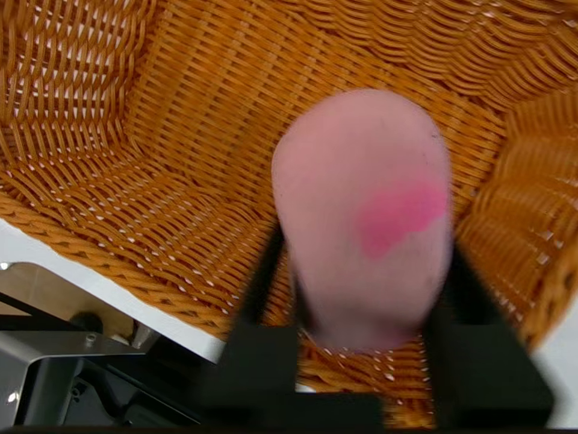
**Question:** Pick the nearer of pixel [493, 262] and pixel [235, 66].
**Answer:** pixel [493, 262]

**Question:** Is pixel [297, 100] in excess of 60 centimeters from the lens?
**Answer:** nope

**Question:** Pixel [208, 171] and pixel [516, 37]: which one is nearer to the camera?
**Answer:** pixel [516, 37]

**Question:** Where along the depth axis is pixel [70, 84], counting from the camera? I need it in centimetres. Just the number.
**Answer:** 23.9

**Question:** What depth would a depth sensor at the camera report for pixel [534, 248]? I need it in centimetres. Just the number.
**Answer:** 17.0

**Question:** Distance, pixel [297, 100] to pixel [70, 84]? I need it in centimetres. Just the number.
**Answer:** 13.5

